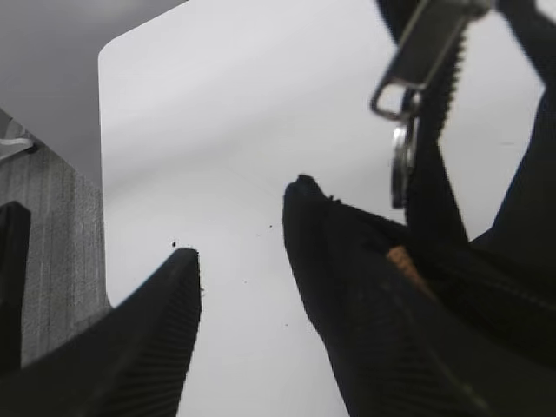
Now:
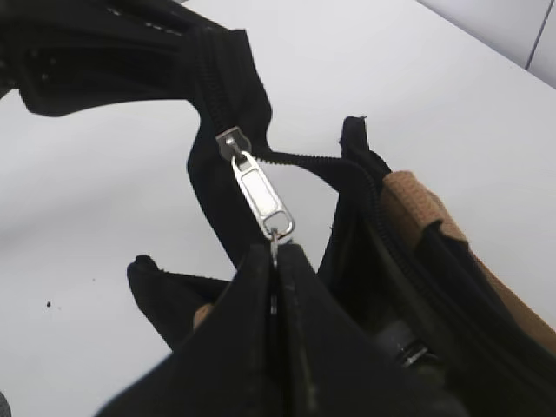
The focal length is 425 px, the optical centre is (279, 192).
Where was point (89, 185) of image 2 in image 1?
[208, 129]
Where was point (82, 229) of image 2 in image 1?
[200, 172]
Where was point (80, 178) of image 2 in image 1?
[201, 121]
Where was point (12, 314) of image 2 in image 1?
[134, 248]
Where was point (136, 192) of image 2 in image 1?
[254, 138]
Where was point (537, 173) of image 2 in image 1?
out of view
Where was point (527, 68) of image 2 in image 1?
out of view
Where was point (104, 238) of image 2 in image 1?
[221, 183]
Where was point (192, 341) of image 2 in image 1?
on the gripper
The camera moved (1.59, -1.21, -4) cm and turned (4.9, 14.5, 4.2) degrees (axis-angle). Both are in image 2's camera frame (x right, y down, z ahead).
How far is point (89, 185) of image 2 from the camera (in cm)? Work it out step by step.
Match in image 1: (208, 129)
Lens distortion: small
With the camera's turn undone = (208, 129) rotated by (-4.9, -14.5, -4.2) degrees = (88, 172)
Shift in y = 172 - 185 = -13 px
Pixels from centre = 172 - 192 = -20 px
Depth = (focal length × move down - pixels from centre × move ahead) / shift = (425 × (-1.21) - (-20) × (-4)) / (-13) = (-514.25 - 80) / (-13) = -594.25 / (-13) = 45.7 cm
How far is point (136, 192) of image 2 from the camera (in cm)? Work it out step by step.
Match in image 1: (254, 138)
Lens distortion: small
With the camera's turn undone = (254, 138) rotated by (-4.9, -14.5, -4.2) degrees = (140, 179)
Shift in y = 179 - 192 = -13 px
Pixels from centre = 179 - 192 = -13 px
Depth = (focal length × move down - pixels from centre × move ahead) / shift = (425 × (-1.21) - (-13) × (-4)) / (-13) = (-514.25 - 52) / (-13) = -566.25 / (-13) = 43.6 cm
